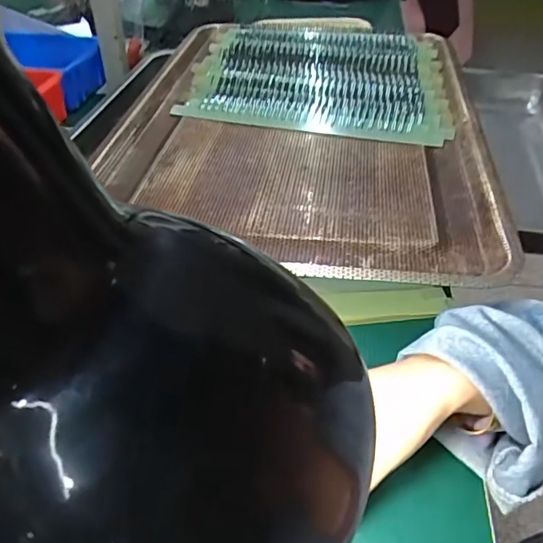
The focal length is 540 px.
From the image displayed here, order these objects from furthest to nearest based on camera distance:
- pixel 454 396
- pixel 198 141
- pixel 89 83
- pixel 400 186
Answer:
pixel 89 83
pixel 198 141
pixel 400 186
pixel 454 396

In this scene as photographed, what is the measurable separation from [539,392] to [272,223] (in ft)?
0.807

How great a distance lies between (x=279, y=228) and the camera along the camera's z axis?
459 mm

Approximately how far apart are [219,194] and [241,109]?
0.579ft

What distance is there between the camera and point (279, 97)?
638mm

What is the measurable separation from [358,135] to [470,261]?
0.233m

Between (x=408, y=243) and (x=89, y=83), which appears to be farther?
(x=89, y=83)

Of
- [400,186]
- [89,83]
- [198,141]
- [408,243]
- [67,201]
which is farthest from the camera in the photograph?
[89,83]

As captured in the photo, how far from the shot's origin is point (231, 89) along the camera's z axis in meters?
0.655

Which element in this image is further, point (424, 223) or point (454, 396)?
point (424, 223)

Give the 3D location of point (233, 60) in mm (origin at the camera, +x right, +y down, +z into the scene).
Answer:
(-51, -283, 718)

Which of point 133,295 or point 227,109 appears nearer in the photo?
point 133,295

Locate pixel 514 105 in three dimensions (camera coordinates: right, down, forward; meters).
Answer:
(0.334, -0.227, 0.735)

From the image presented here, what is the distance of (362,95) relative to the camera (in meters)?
0.641

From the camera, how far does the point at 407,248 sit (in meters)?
0.435

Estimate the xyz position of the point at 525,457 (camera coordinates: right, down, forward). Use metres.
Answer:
(0.143, 0.105, 0.302)

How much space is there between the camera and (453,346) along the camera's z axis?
12.63 inches

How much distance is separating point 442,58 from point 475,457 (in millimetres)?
595

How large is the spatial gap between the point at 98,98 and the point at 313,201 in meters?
0.490

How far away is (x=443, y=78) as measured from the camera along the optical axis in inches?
27.43

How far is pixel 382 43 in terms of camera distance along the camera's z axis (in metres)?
0.770

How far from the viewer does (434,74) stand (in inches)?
27.50

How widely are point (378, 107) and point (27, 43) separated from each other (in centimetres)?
55.6
